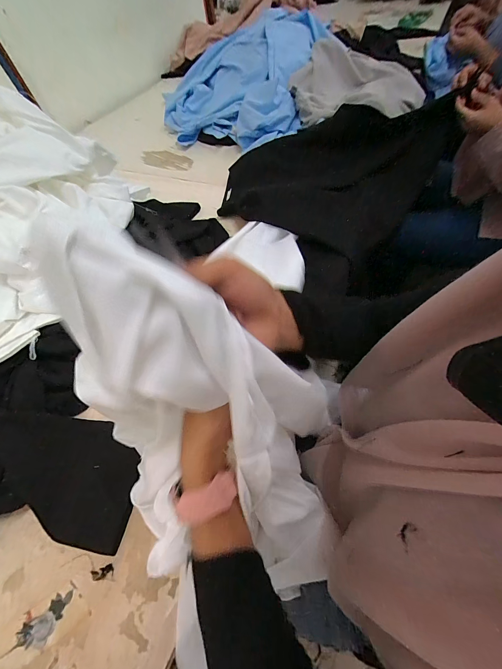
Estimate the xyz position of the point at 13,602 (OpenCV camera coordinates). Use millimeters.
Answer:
(-274, 309, 310)

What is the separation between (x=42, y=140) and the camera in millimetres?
501

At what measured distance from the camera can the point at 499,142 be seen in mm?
590

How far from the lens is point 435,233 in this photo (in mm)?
723

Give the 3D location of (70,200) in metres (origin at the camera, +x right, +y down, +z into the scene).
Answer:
(-0.356, -0.265, 0.531)

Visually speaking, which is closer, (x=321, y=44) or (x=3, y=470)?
(x=3, y=470)

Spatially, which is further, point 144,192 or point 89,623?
point 144,192

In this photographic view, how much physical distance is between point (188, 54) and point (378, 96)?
43.68 inches

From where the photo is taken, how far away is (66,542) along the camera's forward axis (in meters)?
0.33

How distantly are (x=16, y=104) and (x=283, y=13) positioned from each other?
82.6 centimetres

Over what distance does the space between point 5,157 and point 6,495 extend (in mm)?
557

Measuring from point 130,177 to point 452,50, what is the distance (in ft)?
3.76

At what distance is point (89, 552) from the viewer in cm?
32.9

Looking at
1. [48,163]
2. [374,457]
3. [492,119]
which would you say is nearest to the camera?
[374,457]

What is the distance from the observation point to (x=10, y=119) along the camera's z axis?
497mm

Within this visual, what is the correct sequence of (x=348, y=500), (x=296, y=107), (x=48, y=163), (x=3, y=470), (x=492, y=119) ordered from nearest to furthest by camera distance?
(x=348, y=500), (x=3, y=470), (x=48, y=163), (x=492, y=119), (x=296, y=107)

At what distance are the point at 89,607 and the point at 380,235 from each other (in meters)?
0.93

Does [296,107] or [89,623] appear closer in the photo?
[89,623]

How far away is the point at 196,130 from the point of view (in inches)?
34.52

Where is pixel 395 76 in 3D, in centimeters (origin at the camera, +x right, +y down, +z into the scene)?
(42.6, -76.1, 79.3)

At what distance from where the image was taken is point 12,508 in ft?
1.11

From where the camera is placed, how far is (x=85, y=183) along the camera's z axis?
0.56 meters

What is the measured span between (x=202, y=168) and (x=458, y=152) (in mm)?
668
